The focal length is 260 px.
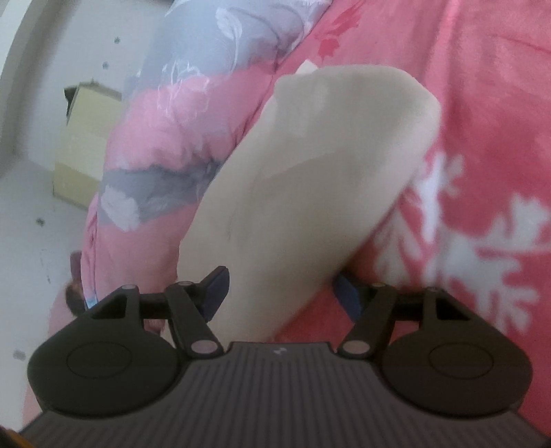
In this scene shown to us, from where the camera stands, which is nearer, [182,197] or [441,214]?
[441,214]

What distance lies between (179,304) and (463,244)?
0.103m

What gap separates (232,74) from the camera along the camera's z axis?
0.380 metres

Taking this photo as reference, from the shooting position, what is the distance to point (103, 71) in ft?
5.716

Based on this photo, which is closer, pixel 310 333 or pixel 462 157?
pixel 462 157

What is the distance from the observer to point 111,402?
32mm

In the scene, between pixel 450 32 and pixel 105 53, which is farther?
pixel 105 53

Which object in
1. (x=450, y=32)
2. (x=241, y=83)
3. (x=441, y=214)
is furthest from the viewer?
(x=241, y=83)

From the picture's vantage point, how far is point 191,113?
393mm

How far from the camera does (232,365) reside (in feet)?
0.164

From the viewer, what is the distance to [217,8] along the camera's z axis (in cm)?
30.5

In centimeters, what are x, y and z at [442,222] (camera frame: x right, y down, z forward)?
(6.5, 0.3, 9.0)

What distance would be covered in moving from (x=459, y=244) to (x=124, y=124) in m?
0.552

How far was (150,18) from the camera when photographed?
1.637 metres

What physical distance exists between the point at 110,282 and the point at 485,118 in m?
0.672

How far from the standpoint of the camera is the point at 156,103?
389mm

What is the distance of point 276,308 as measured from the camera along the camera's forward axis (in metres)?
0.149

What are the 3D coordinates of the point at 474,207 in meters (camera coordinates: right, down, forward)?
(0.076, -0.003, 0.080)

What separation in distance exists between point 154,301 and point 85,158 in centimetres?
236.4

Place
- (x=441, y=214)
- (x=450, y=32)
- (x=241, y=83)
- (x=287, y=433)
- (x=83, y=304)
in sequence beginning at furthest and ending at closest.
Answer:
(x=83, y=304), (x=241, y=83), (x=450, y=32), (x=441, y=214), (x=287, y=433)

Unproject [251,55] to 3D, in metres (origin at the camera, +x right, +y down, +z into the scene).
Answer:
(-0.049, -0.269, 0.373)

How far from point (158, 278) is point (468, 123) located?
0.566 m

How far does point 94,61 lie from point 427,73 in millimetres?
2799
